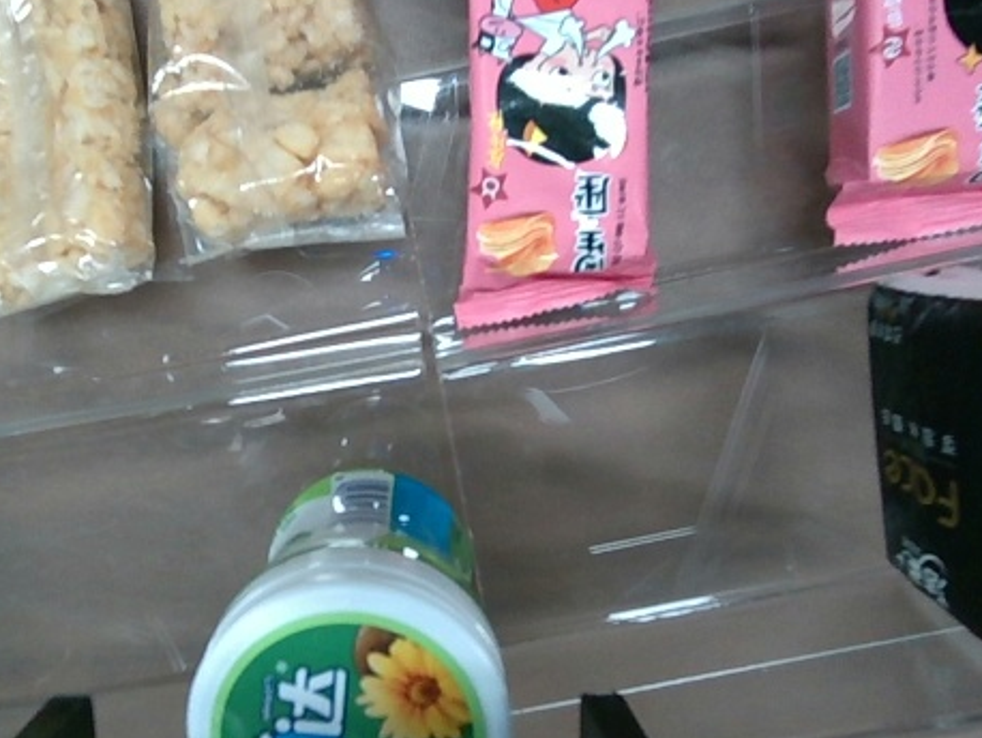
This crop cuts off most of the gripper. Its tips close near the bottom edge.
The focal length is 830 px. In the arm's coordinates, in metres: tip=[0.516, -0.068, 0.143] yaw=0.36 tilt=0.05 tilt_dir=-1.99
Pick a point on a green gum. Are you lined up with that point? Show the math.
Green gum: pixel (352, 713)
Going straight down, the gripper lands at: (345, 703)
Error right in the picture ≈ 0.003 m
Error up in the picture ≈ 0.008 m
Picture right, in the arm's axes = (cos(yaw), sin(yaw)) = (cos(0.36), sin(0.36)) = (0.936, 0.352)
Picture up, in the arm's axes = (-sin(yaw), cos(yaw)) = (-0.352, 0.936)
Move = error right * picture right + error up * picture up = 0.003 * (0.936, 0.352) + 0.008 * (-0.352, 0.936) = (0.000, 0.009) m
New position = tip + move = (0.516, -0.068) + (0.000, 0.009) = (0.516, -0.059) m
Length of the move = sqrt(0.000^2 + 0.009^2) = 0.009 m
Lined up (within 0.02 m)? 0.009 < 0.02, so yes
